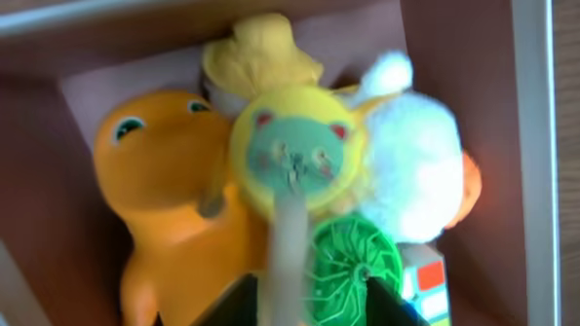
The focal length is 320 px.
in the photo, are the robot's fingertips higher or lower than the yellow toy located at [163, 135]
lower
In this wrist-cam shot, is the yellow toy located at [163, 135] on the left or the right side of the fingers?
left
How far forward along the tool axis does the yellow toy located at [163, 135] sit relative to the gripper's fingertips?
0.038 meters
